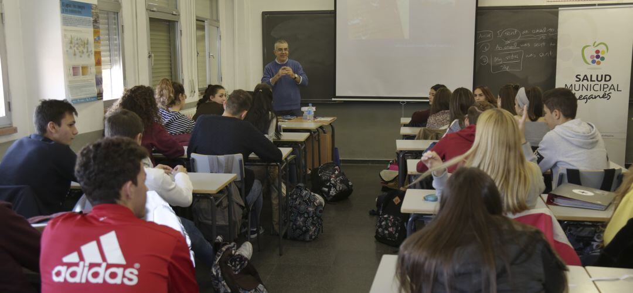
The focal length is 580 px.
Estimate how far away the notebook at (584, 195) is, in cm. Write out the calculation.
Endpoints: (550, 192), (612, 201)
True size: about 34.0 cm
Size in the image = sqrt((612 - 550)^2 + (201 - 192)^2) = 63 px
Depth = focal length * true size / size in the image = 580 * 34.0 / 63 = 313.0 cm
